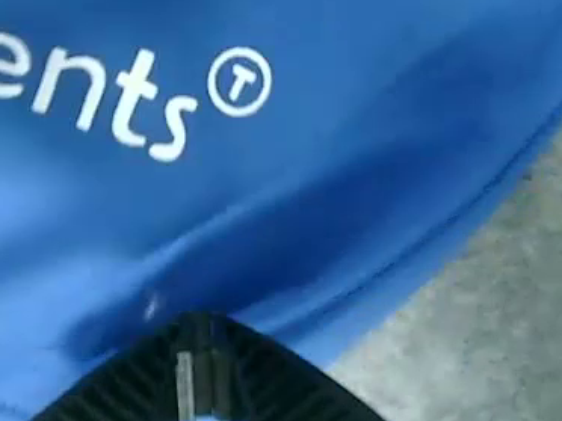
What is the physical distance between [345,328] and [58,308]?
0.062 metres

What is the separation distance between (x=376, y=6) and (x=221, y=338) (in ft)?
0.228

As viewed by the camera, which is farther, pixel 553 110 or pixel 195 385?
pixel 553 110

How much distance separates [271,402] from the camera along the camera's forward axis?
0.106 m

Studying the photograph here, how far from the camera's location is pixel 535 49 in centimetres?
14.1

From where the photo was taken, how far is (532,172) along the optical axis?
159 mm

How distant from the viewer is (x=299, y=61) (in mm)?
134

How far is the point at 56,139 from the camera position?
0.132 metres

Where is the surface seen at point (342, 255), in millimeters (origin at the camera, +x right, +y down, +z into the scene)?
(13, 10, 144)

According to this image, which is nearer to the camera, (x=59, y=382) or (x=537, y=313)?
(x=59, y=382)

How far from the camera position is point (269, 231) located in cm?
13.9

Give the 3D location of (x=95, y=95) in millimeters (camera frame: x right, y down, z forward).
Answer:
(-36, -22, 130)

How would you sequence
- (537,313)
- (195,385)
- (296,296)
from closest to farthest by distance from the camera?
(195,385) → (296,296) → (537,313)

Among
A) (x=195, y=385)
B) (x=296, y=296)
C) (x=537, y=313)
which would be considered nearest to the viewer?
(x=195, y=385)

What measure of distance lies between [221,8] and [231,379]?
0.068 m

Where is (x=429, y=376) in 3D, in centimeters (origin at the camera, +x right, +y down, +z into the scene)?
(3.9, 4.4, 18.2)

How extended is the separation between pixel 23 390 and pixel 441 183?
0.339 ft

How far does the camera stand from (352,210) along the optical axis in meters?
0.140

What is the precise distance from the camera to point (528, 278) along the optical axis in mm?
172

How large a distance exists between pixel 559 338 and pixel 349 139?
88 millimetres

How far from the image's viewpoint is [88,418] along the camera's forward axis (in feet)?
0.326

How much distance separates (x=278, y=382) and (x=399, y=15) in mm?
73

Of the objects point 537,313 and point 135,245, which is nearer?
point 135,245
